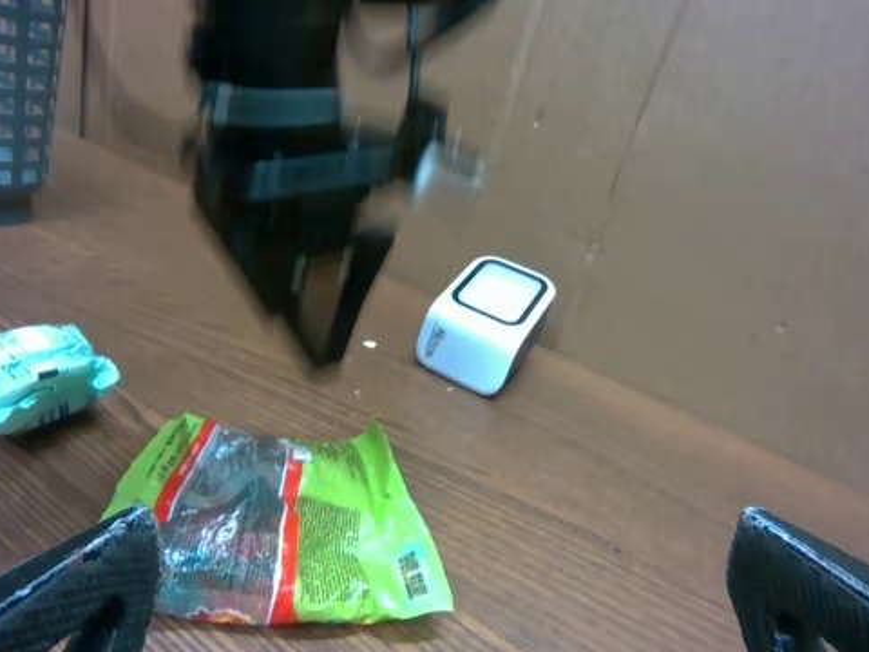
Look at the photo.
Which border of the frame, right or left, lies furthest from the teal packet @ <35, 372>?
Answer: Right
In a horizontally flipped print of this photo, which half, left or right, should you tell a friend to check for the teal packet @ <35, 372>?
Answer: Right
